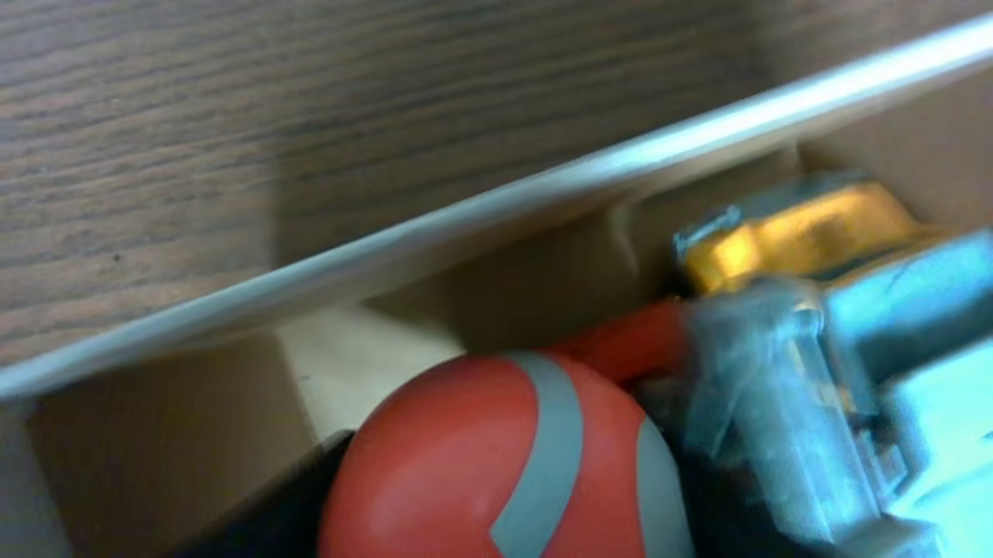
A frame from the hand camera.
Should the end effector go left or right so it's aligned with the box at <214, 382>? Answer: Left
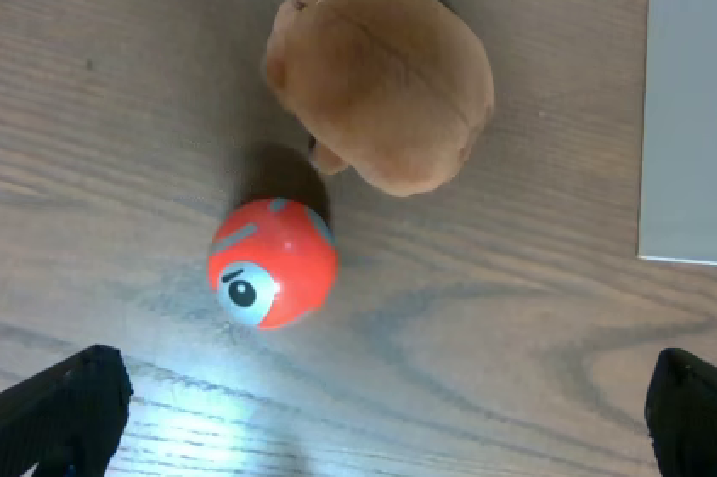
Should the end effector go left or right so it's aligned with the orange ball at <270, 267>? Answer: Left
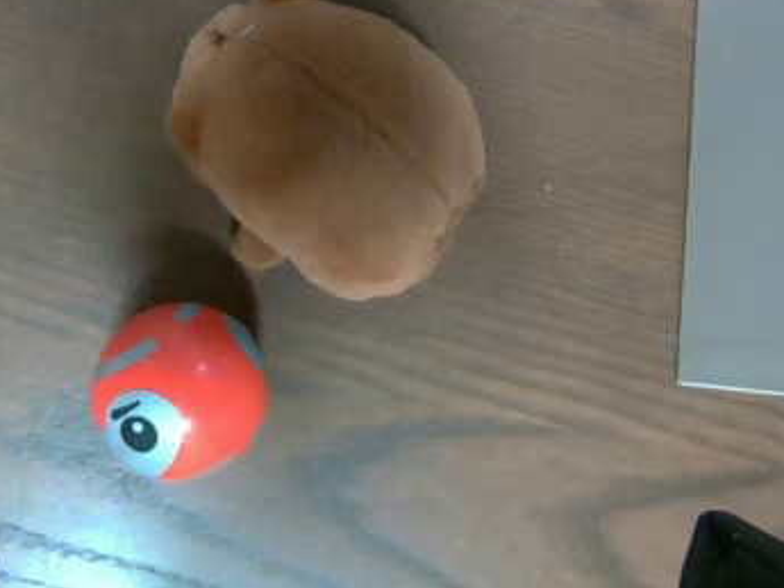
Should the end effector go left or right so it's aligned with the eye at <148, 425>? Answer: Left
